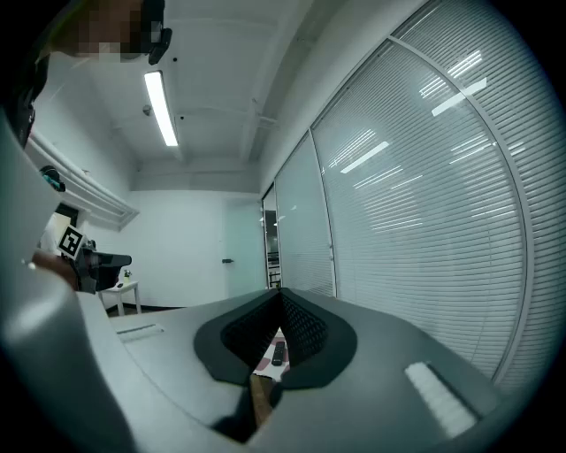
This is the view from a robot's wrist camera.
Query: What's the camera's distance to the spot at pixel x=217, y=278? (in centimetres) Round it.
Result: 245 cm
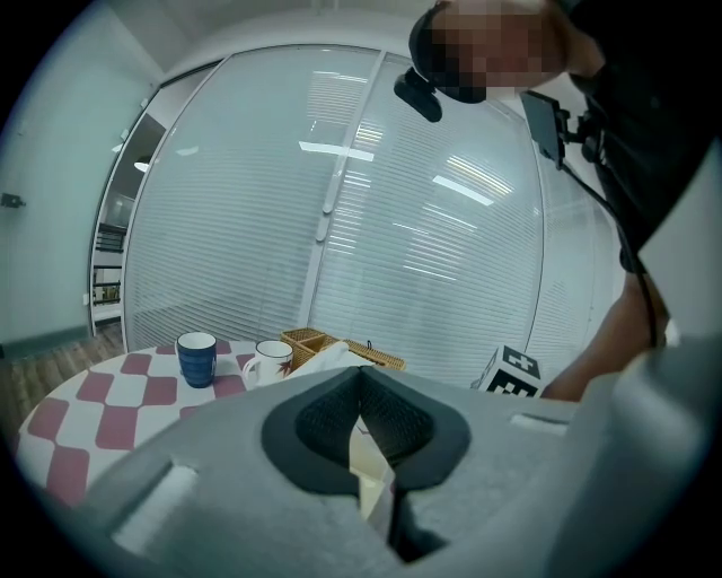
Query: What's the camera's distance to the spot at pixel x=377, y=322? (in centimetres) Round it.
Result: 59 cm
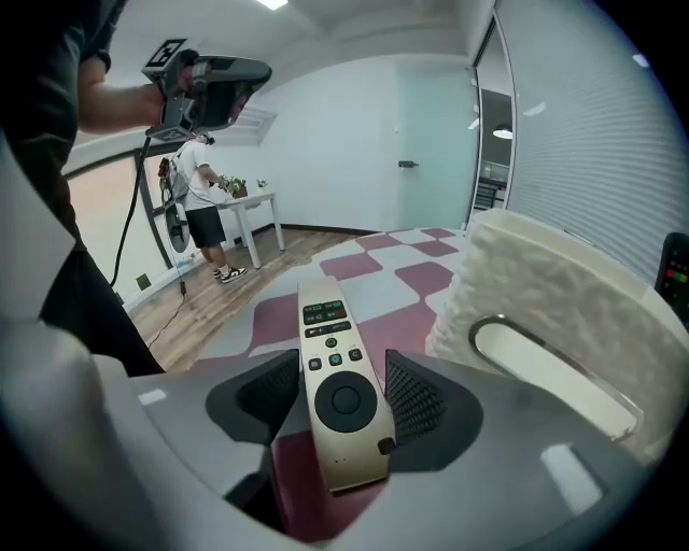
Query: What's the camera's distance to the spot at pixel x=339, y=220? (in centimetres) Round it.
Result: 251 cm
